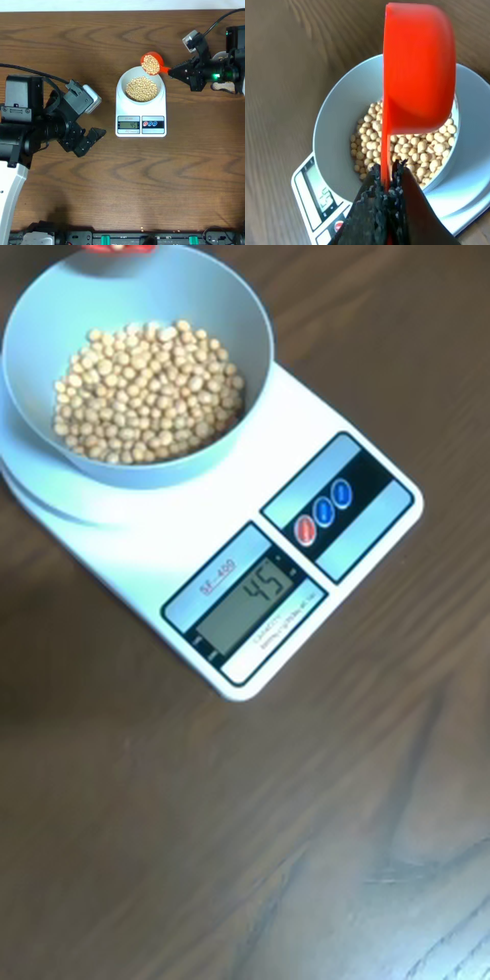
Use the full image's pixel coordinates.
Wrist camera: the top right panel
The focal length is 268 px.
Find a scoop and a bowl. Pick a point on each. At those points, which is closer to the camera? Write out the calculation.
Scoop: pixel (418, 68), depth ≈ 9.7 cm
Bowl: pixel (333, 123), depth ≈ 23.3 cm
Comparison: 9.7 < 23.3
Closer to the camera: scoop
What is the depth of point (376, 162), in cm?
22.2
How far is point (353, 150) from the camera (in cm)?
23.9
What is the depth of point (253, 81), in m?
0.464
